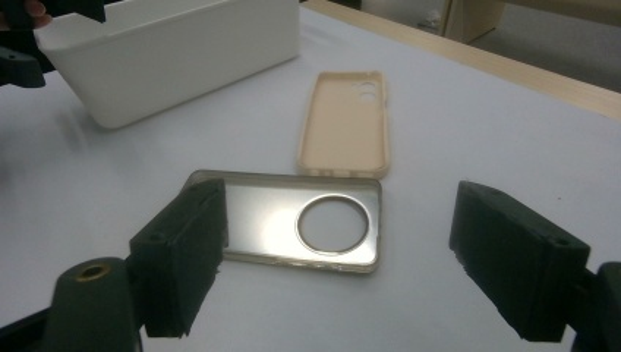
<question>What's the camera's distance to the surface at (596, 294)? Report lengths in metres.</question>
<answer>Its depth is about 0.061m.</answer>
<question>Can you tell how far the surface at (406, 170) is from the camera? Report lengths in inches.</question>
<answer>Maybe 10.9in.</answer>
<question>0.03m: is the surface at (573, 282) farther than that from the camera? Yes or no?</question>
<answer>yes</answer>
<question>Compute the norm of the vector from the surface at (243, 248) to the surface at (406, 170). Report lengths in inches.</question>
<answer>The distance is about 5.9in.</answer>
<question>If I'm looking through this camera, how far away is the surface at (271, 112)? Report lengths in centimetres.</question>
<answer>I'd estimate 35.2cm.</answer>
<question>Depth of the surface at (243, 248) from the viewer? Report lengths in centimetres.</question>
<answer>Depth: 23.5cm.</answer>
